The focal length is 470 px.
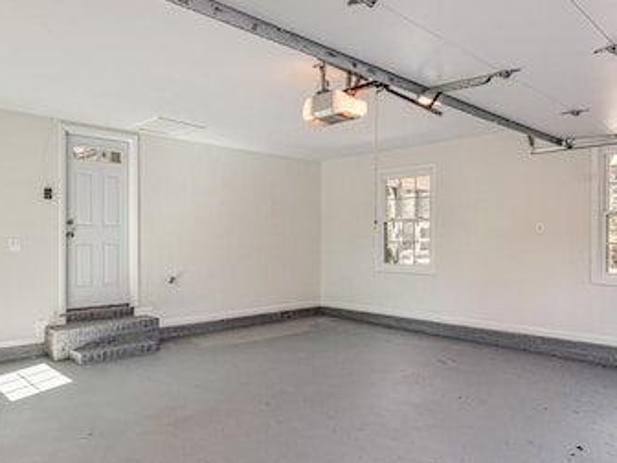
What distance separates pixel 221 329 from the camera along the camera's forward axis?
662 cm

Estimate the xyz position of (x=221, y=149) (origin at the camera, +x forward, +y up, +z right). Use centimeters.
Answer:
(670, 115, -124)

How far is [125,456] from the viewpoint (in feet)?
9.09

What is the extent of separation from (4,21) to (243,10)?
4.94 ft

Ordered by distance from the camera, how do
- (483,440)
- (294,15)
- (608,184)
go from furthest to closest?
1. (608,184)
2. (483,440)
3. (294,15)

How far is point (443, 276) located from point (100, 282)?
4.39 metres

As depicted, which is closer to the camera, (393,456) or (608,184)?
(393,456)

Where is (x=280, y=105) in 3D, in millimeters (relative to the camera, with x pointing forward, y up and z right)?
(4445, 1178, -268)

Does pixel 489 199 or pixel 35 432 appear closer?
pixel 35 432

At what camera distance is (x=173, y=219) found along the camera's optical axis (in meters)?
6.23

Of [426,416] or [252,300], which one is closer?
[426,416]

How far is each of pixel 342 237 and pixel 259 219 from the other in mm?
1435

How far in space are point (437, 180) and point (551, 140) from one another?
164 centimetres

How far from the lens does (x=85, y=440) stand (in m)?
2.99

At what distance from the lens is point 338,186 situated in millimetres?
7781

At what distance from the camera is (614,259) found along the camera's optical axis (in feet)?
16.3

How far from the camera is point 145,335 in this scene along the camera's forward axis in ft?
17.7

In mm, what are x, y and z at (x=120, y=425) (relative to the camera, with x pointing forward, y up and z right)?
(3231, -1365, -1318)

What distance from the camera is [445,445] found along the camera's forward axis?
9.64ft

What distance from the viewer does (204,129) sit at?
558 centimetres

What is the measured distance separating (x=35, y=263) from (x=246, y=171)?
3099mm

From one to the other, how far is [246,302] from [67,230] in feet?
8.98

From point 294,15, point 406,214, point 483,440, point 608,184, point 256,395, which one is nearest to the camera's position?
point 294,15
